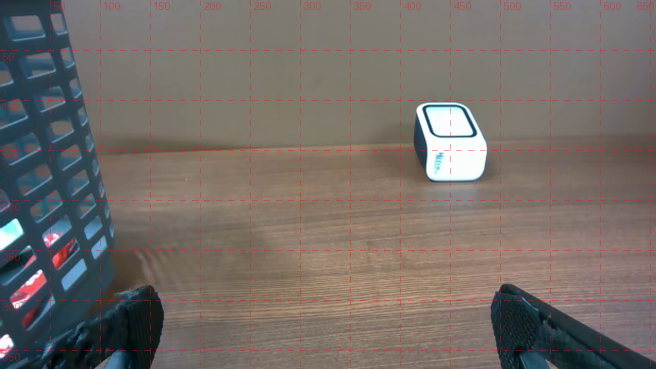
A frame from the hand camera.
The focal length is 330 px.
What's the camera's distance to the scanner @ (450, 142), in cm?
48.8
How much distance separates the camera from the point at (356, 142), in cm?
63.8
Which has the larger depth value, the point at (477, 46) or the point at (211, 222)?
point at (477, 46)
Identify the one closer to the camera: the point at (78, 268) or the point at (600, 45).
point at (78, 268)
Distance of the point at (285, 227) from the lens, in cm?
41.9
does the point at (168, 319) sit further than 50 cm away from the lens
no
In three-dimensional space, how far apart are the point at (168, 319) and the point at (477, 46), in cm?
59.4
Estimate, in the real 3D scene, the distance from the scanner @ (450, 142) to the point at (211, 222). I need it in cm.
35.3
